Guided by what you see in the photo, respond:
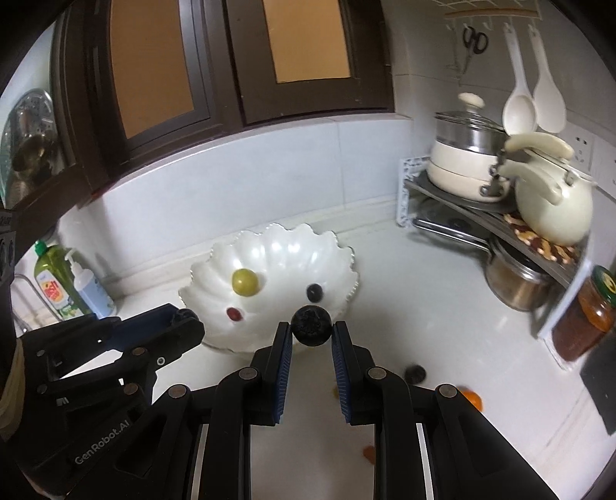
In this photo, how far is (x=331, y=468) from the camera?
188mm

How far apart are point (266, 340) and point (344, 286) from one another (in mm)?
138

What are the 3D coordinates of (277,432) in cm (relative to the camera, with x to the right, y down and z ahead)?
(-4.1, 20.0, 22.9)

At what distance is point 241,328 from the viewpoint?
35.3cm

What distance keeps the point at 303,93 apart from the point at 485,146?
1.208 feet

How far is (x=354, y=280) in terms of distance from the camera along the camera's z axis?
321mm

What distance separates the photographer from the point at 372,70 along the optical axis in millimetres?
396

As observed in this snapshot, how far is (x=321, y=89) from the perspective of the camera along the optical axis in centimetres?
40.7

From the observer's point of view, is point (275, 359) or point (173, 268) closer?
point (275, 359)

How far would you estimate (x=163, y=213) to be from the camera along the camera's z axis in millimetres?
406

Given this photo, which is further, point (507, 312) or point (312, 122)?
point (312, 122)

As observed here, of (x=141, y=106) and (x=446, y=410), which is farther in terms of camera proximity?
(x=141, y=106)

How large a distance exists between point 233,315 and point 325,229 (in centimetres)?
27.9

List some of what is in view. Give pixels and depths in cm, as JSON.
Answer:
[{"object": "small orange fruit", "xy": [369, 453], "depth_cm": 18.9}, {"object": "bowl", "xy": [277, 245], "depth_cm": 46.0}]

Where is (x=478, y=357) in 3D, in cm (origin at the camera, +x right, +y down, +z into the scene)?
(23.7, 13.3, 25.7)

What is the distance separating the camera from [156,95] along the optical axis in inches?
14.24

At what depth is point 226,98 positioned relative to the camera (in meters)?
0.368

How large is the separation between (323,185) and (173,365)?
44.6 centimetres
